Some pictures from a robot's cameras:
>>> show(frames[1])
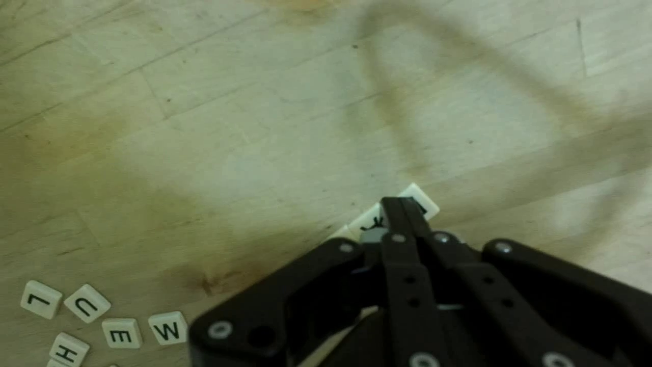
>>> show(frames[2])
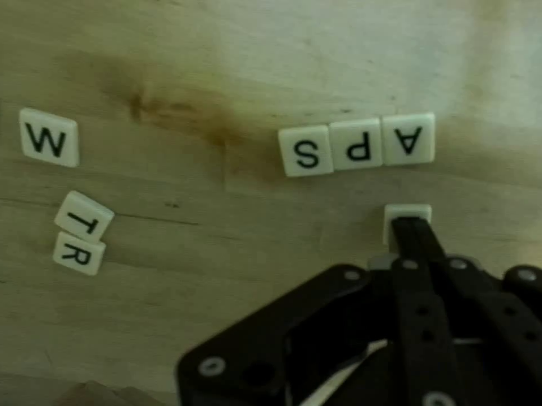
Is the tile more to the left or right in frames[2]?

right

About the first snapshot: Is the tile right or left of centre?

left

